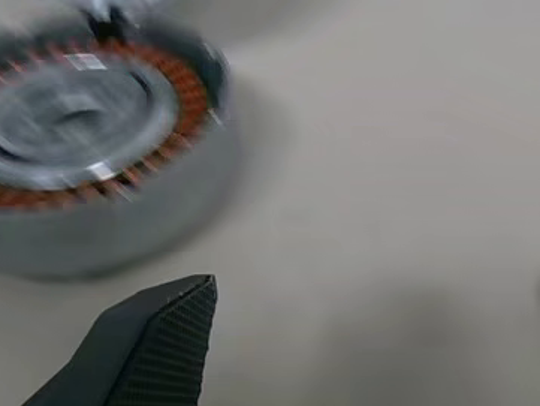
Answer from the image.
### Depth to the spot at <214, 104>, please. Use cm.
Around 17.3 cm.

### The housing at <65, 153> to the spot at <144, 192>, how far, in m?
0.025 m or so.

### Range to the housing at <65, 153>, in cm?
16.2 cm or so.

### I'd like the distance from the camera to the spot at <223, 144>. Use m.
0.172 m, roughly.

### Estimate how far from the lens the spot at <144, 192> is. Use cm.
Close to 15.4 cm.

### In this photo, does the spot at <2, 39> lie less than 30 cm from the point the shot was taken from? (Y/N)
Y

